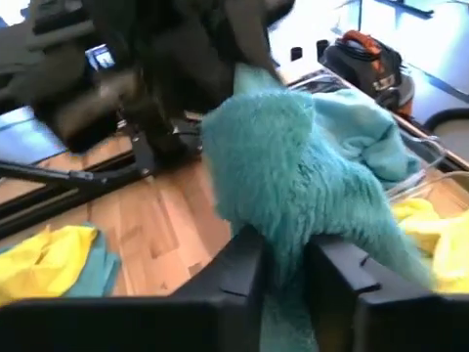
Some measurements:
which direction does the yellow towel at 32,272 need to be dragged to reach the blue towel at 298,145, right or left? Format: JSON
Answer: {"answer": "right"}
Determine whether the blue towel at 298,145 is down or up from the yellow towel at 32,272 in the image. Format: JSON
Answer: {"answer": "up"}
The blue towel at 298,145 is staying where it is; to get the yellow towel at 32,272 there, must it go farther from the camera or closer to it? Format: JSON
Answer: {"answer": "closer"}
